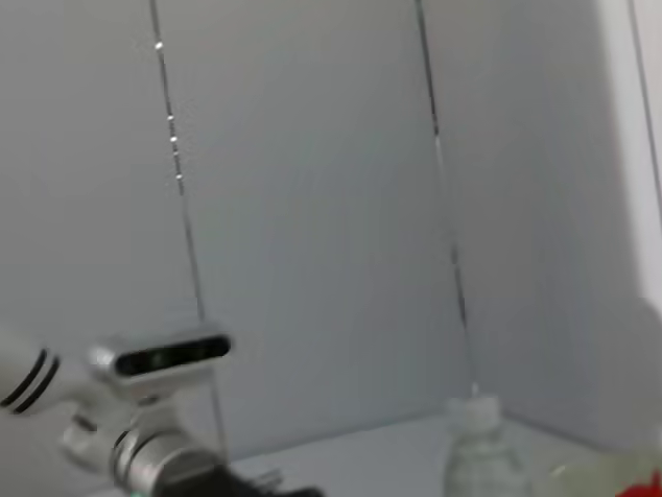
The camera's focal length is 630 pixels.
Operator: Measured from the camera, is the spot at 149,229 farther than the spot at 569,84?
Robot: Yep
Operator: Estimate the distance from the camera to the spot at 90,77.
Robot: 962 mm
Operator: Which one's further back, the spot at 380,38 or the spot at 573,445?
Robot: The spot at 380,38
Operator: Say which is nearer to the lens: the spot at 499,258 or the spot at 616,382.
Robot: The spot at 616,382
Operator: Distance of the spot at 616,382 relative to the spot at 380,38?
Robot: 646 mm
